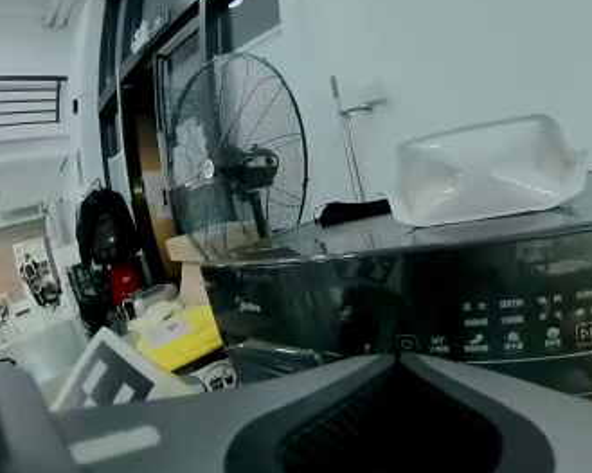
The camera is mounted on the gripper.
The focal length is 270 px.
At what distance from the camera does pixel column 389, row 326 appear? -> It's roughly 19.6 cm from the lens.
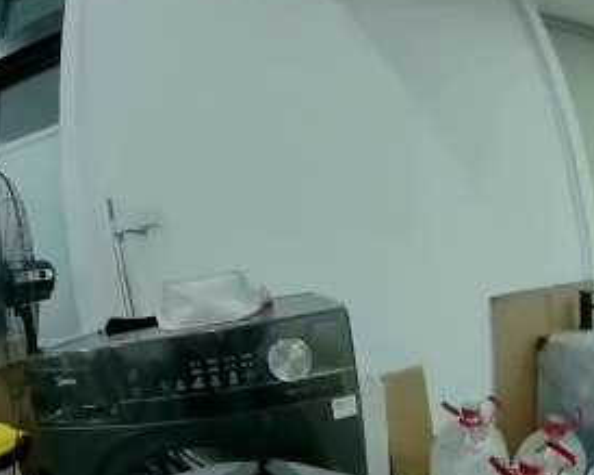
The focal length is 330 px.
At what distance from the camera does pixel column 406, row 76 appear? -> It's roughly 131.4 cm from the lens.
